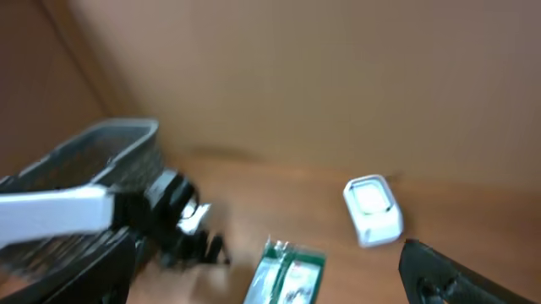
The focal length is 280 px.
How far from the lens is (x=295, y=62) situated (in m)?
0.653

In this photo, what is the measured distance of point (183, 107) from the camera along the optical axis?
3.047 ft

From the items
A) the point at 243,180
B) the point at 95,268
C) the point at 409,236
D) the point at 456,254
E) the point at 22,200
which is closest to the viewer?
the point at 95,268

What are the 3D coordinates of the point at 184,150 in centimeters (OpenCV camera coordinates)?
(-32.8, -0.3, 108.2)

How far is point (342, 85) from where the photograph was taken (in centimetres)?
63.8

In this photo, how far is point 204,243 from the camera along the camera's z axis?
0.524 meters

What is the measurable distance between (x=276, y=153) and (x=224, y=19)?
1.348ft

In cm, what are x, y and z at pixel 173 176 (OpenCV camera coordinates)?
(-16.9, 4.4, 49.3)

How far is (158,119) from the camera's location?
102.7 cm

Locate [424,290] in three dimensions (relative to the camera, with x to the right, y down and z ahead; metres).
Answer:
(0.047, 0.042, 0.082)

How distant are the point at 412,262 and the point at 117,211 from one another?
0.403 m

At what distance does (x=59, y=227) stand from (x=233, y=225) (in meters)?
0.437

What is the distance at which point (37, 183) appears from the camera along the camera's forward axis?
0.630 m

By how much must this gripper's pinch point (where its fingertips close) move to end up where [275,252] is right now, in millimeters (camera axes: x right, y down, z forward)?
(19, 197, 536)

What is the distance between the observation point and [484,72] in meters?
0.501

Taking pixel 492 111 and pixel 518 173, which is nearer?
pixel 492 111

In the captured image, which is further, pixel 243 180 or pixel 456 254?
pixel 243 180

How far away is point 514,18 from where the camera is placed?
43.9 centimetres

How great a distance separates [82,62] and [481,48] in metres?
1.021

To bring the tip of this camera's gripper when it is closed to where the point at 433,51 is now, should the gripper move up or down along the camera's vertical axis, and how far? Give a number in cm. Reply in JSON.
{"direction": "up", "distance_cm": 22.6}

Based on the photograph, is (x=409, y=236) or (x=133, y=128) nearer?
(x=409, y=236)

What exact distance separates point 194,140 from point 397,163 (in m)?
0.683

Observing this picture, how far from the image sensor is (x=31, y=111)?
71.7 cm

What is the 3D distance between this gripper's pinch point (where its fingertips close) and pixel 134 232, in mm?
387

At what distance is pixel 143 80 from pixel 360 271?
857mm

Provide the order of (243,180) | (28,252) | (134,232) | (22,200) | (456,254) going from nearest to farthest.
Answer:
(22,200) < (134,232) < (28,252) < (456,254) < (243,180)

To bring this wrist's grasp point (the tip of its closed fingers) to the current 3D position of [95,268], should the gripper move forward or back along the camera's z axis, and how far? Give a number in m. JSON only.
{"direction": "back", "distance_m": 0.021}
